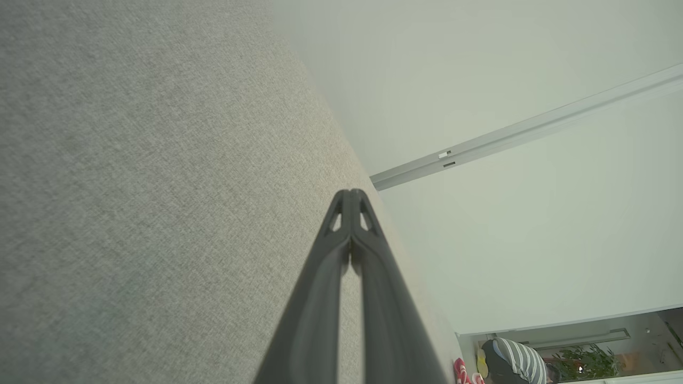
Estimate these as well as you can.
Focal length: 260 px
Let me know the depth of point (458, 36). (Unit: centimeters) roughly 53.6 centimeters
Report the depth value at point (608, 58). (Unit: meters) roughly 0.499 meters
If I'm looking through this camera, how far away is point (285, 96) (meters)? roughly 0.279 meters
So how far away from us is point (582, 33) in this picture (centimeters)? roughly 48.6 centimeters
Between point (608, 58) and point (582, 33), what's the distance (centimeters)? roughly 7.9 centimeters
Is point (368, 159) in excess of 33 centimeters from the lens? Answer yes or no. yes
